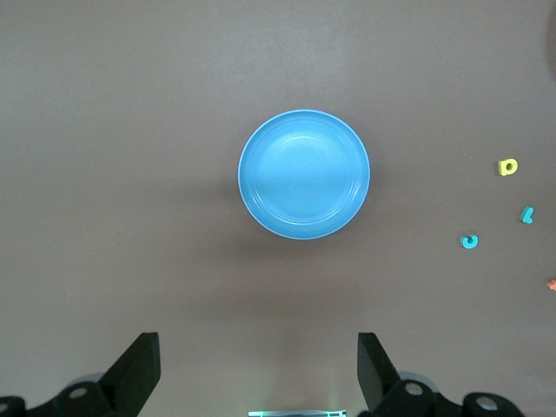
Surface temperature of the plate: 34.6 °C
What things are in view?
A blue plate, small colourful letter-like pieces, black gripper fingers, a turquoise-edged object
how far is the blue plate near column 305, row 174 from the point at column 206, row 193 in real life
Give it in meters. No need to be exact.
0.16 meters
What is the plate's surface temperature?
The plate's surface temperature is 34.6 °C.
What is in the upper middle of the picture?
A blue plate
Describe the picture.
A round blue plate lies on a plain grey-brown surface with a few small colourful letter-like pieces to its right and black gripper fingers at the bottom.
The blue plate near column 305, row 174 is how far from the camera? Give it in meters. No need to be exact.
0.52 meters
